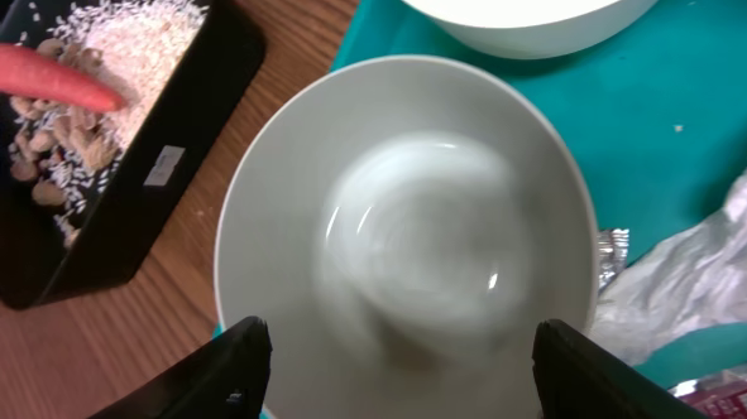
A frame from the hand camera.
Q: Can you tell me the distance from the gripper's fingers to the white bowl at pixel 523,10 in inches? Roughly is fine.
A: 4in, roughly.
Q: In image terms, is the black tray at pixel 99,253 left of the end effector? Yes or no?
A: yes
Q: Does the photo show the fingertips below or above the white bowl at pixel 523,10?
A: The fingertips appear below the white bowl at pixel 523,10 in the photo.
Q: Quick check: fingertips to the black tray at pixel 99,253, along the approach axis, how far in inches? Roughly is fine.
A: 4in in the pointing direction.
